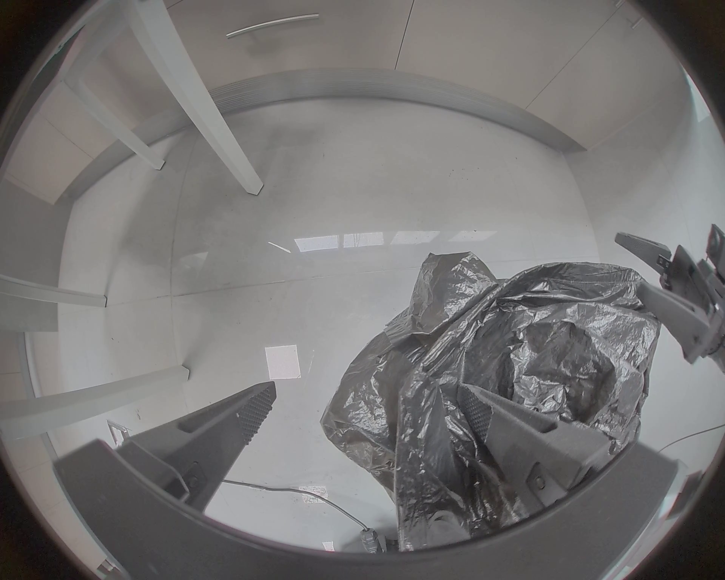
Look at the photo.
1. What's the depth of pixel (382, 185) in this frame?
Roughly 345 mm from the viewpoint.
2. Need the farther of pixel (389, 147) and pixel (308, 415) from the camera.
I'd go with pixel (389, 147).
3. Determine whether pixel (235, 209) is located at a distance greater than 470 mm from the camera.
no
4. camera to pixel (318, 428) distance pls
That's 285 mm.
